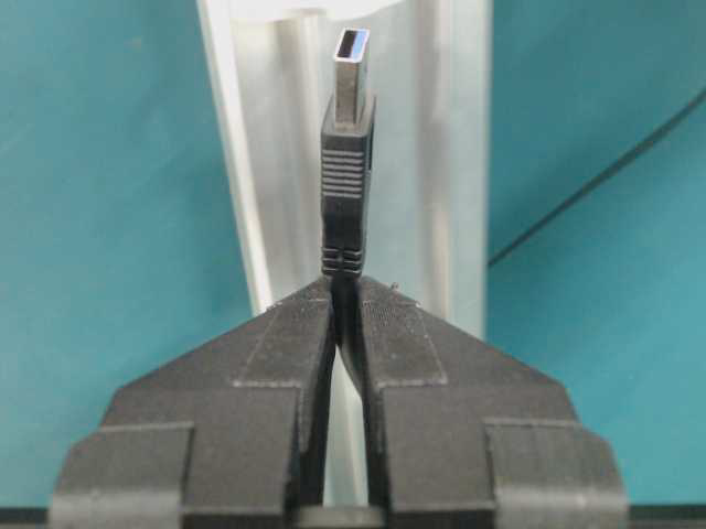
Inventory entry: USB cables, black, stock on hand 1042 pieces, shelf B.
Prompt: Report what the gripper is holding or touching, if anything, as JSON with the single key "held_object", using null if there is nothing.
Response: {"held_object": "black USB connector"}

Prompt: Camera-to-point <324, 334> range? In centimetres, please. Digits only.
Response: 12.0

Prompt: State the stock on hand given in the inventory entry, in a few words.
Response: 1042 pieces

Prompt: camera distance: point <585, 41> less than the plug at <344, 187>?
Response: no

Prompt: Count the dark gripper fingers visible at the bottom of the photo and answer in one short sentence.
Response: There are two gripper fingers.

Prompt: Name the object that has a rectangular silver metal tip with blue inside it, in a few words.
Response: a USB plug

